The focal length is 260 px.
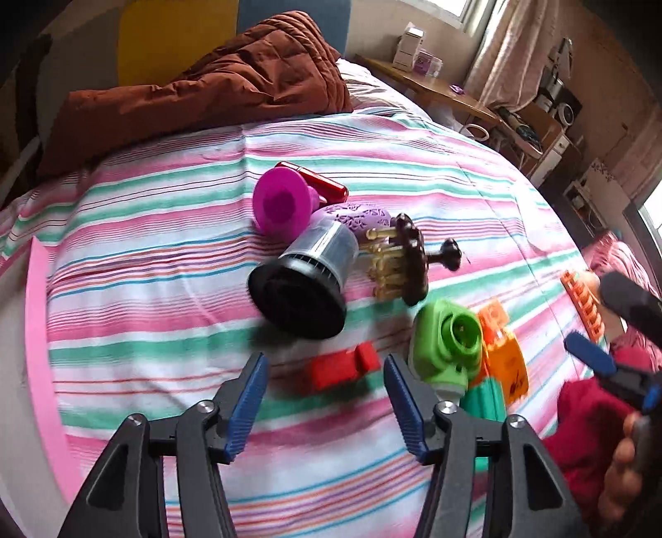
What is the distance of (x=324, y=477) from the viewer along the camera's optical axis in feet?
0.38

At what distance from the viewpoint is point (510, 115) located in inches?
37.36

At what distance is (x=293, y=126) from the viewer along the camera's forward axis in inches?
10.61

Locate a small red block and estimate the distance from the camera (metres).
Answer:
[343,366], 0.128 metres

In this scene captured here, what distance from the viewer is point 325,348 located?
0.516 ft

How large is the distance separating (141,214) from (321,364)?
0.650ft

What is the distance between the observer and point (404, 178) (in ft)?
0.91

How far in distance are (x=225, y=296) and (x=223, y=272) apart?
0.02 metres

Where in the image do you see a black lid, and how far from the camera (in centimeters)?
(306, 272), 12.2 centimeters

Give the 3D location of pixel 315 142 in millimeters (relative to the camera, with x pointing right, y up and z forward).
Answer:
(-13, 178, 274)

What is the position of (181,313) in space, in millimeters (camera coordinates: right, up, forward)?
(-94, -16, 146)

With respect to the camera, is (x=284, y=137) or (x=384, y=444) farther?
(x=284, y=137)

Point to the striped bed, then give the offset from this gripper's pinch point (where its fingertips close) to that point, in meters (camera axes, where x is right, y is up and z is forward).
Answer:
[165,231], offset (-0.130, 0.081, 0.043)

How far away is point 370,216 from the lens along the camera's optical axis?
193mm

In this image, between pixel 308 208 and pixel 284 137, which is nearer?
pixel 308 208

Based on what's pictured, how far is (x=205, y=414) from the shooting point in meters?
0.07

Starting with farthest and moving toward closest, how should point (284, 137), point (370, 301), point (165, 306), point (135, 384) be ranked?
1. point (284, 137)
2. point (370, 301)
3. point (165, 306)
4. point (135, 384)

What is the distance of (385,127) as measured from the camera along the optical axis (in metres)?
0.34

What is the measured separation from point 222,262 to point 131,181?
16.0 centimetres

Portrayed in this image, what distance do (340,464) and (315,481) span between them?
0.058 ft
